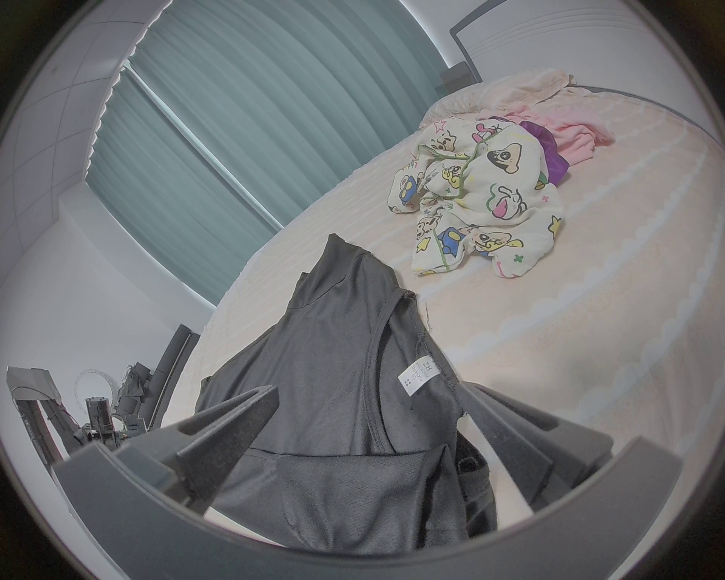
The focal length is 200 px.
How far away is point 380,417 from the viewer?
14.5 centimetres

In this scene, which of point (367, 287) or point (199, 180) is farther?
point (199, 180)

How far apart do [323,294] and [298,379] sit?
0.447 feet

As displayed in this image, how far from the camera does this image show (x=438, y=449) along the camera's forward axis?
97 mm

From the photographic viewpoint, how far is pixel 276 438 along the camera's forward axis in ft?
0.609

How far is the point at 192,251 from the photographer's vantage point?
1627mm

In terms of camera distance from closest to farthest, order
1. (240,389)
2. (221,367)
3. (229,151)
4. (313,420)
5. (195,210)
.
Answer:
(313,420) → (240,389) → (221,367) → (229,151) → (195,210)

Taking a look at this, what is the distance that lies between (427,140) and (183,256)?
2486mm

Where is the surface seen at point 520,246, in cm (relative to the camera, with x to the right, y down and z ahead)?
(13.9, -3.9, 14.0)

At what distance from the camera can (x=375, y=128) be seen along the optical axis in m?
1.142

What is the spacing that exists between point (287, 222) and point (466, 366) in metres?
1.732

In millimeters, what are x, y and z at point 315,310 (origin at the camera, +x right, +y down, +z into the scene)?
(-72, 32, 297)

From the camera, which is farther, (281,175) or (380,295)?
(281,175)

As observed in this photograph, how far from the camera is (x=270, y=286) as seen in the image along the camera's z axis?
563mm

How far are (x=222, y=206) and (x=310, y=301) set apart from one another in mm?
1728

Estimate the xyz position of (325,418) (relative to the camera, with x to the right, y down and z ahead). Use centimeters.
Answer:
(-3.6, 12.7, 17.3)

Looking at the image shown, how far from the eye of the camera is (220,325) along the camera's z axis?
714mm

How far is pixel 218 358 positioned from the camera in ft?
1.598

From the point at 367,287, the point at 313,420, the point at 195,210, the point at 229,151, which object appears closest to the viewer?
the point at 313,420

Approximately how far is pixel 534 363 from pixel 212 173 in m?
1.991

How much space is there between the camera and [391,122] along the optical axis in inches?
43.90

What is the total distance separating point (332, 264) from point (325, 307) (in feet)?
0.265

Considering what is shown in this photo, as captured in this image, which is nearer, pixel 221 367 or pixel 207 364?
pixel 221 367
